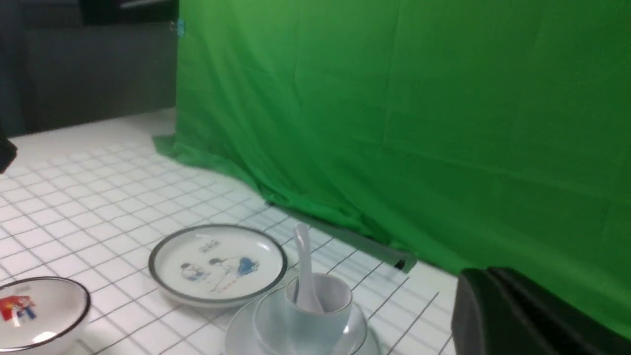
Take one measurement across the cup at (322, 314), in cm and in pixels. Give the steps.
Physical size ≈ 7.0 cm
Opposite edges: (284, 314), (350, 314)
Size in pixels = 350 − 284 = 66 px
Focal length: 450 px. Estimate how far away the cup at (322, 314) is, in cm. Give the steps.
Distance = focal length × physical size / size in pixels = 450 × 7.0 / 66 = 47.7 cm
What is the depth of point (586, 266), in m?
0.598
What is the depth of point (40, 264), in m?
0.605
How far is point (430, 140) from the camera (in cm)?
68.3
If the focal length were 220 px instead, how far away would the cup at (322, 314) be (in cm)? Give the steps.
Distance = focal length × physical size / size in pixels = 220 × 7.0 / 66 = 23.3 cm
